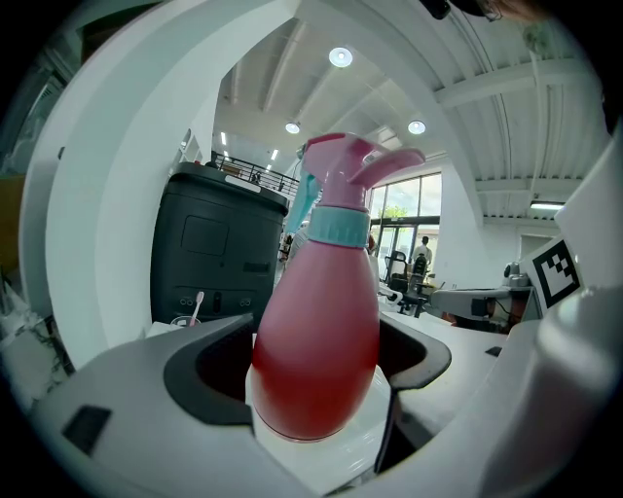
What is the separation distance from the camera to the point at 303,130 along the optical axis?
5052mm

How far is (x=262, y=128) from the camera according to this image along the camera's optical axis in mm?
4564

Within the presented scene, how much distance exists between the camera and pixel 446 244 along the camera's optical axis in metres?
3.391

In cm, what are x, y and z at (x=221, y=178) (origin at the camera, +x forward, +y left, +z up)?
(40.7, 29.5, 22.5)

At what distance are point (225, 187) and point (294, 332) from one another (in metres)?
0.533

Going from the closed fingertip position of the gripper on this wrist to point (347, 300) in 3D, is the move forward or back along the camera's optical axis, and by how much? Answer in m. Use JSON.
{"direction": "back", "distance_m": 0.039}

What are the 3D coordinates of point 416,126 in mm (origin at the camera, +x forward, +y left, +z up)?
(3098, -3102, 3620)

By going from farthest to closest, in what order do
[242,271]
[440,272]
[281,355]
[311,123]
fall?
1. [311,123]
2. [440,272]
3. [242,271]
4. [281,355]

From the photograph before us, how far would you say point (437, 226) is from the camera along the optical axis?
4024 millimetres

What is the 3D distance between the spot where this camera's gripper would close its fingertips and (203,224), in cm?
53.0

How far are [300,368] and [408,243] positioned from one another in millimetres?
6029

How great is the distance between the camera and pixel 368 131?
178.08 inches

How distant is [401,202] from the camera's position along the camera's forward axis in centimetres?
535.2

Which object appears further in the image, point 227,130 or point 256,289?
point 227,130

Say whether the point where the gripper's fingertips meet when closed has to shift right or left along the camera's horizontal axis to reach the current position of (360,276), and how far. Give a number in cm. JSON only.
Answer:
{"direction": "right", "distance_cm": 1.8}

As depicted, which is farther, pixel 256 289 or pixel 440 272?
pixel 440 272

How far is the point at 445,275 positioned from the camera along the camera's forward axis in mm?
3238

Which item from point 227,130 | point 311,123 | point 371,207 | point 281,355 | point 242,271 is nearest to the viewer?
point 281,355

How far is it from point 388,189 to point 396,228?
6.388 feet

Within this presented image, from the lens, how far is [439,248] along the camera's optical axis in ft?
11.648

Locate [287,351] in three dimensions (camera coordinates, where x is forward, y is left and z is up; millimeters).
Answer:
(70, 14, -57)

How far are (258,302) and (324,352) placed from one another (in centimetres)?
64.9

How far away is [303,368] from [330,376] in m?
0.016

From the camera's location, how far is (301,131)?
16.610 feet

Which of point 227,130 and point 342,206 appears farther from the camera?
point 227,130

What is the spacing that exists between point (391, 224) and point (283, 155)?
5428 mm

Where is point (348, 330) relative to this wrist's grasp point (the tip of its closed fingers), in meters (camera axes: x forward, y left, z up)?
(-0.042, -0.010, 0.011)
